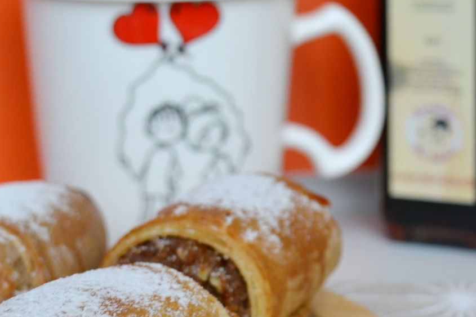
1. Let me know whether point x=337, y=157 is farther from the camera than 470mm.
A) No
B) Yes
B) Yes
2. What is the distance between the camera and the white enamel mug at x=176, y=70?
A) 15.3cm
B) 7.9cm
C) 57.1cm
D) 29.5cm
C) 57.1cm
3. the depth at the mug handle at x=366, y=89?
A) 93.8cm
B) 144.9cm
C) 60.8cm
C) 60.8cm
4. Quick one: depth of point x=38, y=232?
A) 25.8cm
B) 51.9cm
B) 51.9cm
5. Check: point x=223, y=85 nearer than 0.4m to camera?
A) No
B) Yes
A) No
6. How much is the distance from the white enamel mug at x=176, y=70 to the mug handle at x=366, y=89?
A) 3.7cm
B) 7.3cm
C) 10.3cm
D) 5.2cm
B) 7.3cm
